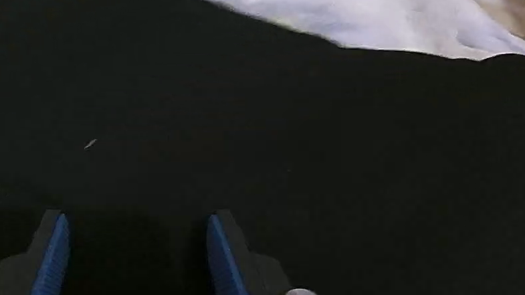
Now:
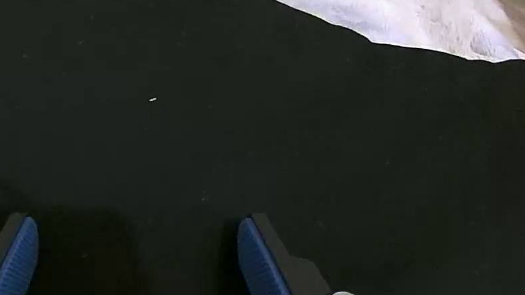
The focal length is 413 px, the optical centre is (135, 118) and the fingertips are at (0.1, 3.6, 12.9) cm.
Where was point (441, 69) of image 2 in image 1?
[416, 70]
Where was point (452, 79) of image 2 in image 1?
[429, 80]
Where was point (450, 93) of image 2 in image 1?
[427, 94]
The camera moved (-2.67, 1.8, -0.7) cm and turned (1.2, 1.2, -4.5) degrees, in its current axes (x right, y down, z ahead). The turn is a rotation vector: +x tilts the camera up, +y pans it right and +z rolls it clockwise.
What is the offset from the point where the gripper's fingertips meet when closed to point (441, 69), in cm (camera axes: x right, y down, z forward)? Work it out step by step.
Match in image 1: (416, 70)
Lens distortion: too large to triangulate
Depth ≈ 16.5 cm
Right of the camera ≈ 15.4 cm
Down from the camera ≈ -2.5 cm
From the fingertips = (right, down, depth) - fingertips = (15.4, -2.5, 16.5) - (0.1, 3.6, 12.9) = (15.3, -6.1, 3.6) cm
Between the fingers? no
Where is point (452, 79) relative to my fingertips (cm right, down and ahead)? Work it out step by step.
Match in image 1: (429, 80)
Lens distortion: too large to triangulate
Depth ≈ 15.7 cm
Right of the camera ≈ 15.5 cm
Down from the camera ≈ -1.9 cm
From the fingertips = (right, down, depth) - fingertips = (15.5, -1.9, 15.7) - (0.1, 3.6, 12.9) = (15.4, -5.5, 2.8) cm
Between the fingers? no
